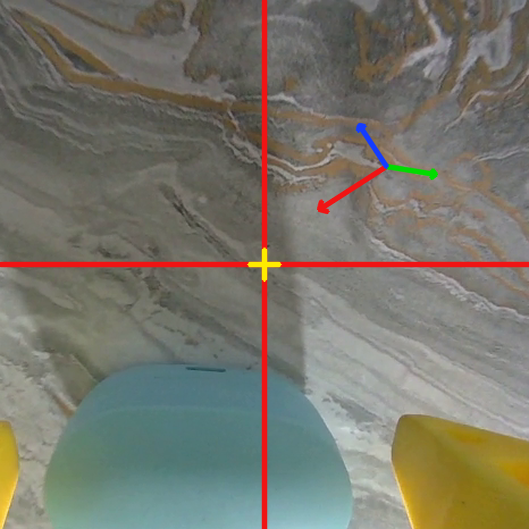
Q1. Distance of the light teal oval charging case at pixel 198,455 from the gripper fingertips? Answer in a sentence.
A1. The Euclidean distance from the gripper fingertips to the light teal oval charging case at pixel 198,455 is 0.015 meters.

